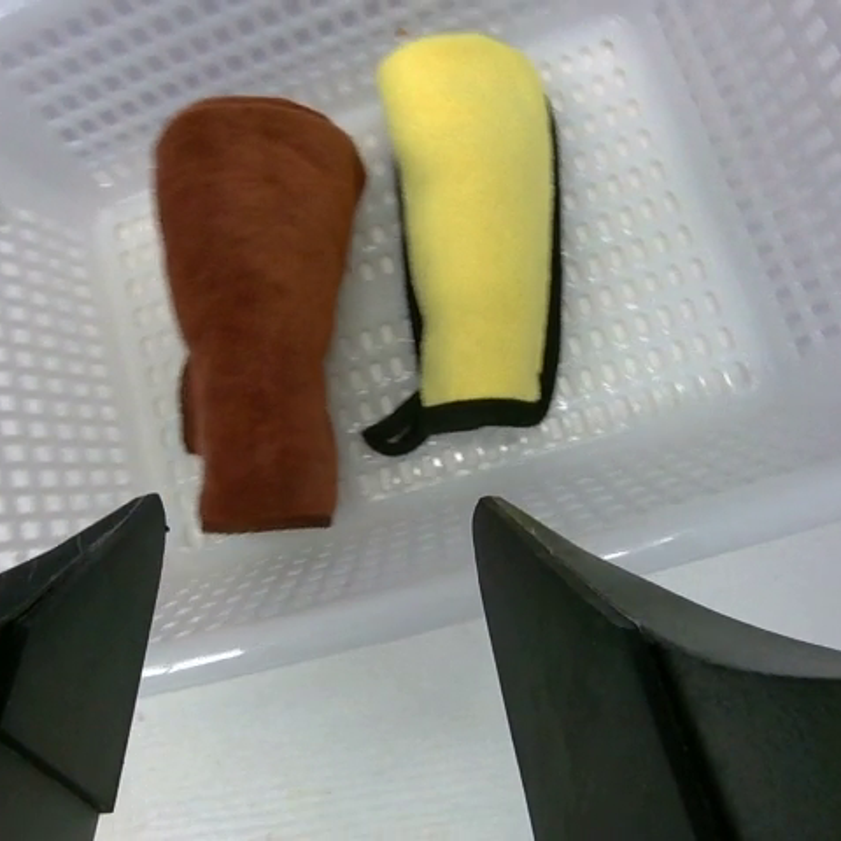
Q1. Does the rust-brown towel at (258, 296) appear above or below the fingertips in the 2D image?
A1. above

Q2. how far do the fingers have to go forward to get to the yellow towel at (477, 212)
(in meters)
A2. around 0.150 m

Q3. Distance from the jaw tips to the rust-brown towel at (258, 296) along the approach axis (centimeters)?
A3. around 12.5 cm

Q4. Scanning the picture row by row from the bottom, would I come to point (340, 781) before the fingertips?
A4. yes

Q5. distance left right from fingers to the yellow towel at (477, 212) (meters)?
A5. right by 0.059 m

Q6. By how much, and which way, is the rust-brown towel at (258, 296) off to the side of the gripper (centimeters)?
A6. left by 2.4 cm

